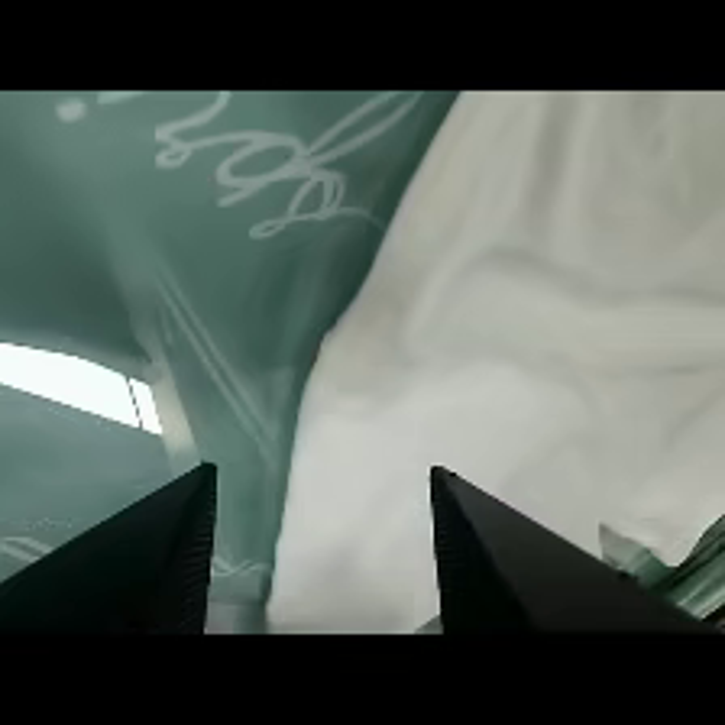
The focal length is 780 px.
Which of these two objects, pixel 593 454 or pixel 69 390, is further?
pixel 593 454

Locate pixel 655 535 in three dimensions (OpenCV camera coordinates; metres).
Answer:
(0.243, 0.123, 0.595)

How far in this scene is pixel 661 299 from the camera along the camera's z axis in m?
0.30

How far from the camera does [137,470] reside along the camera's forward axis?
20.7 centimetres

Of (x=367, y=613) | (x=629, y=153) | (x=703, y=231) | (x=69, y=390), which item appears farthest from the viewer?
(x=367, y=613)

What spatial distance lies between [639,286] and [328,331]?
0.458 feet

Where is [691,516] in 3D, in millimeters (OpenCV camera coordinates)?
(279, 112, 615)

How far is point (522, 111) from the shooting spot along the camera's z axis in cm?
18.9

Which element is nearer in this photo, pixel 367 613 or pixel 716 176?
pixel 716 176

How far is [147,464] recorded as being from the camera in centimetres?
20.7

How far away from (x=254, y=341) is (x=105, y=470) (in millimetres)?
51

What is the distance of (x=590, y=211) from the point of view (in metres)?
0.23

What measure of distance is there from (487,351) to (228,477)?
0.314 feet

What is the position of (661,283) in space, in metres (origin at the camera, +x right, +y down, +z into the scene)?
(0.123, -0.035, 0.296)

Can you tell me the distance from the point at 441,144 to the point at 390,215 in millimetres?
21

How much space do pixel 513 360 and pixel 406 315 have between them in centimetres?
6.9

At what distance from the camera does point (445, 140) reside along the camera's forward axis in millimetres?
182

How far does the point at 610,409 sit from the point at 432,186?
20.8 cm

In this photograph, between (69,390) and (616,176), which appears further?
(616,176)

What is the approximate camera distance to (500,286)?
0.24 meters

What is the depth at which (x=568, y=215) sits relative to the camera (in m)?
0.23

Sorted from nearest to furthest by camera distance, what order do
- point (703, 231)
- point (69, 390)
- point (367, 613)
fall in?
point (69, 390) → point (703, 231) → point (367, 613)

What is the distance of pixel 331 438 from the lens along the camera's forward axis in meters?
0.25
